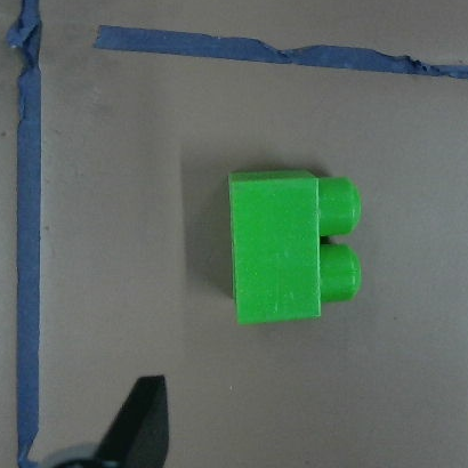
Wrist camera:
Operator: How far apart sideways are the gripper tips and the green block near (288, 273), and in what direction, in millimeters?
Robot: left 12 millimeters
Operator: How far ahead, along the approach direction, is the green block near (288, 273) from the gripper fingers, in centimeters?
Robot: 6.9 centimeters
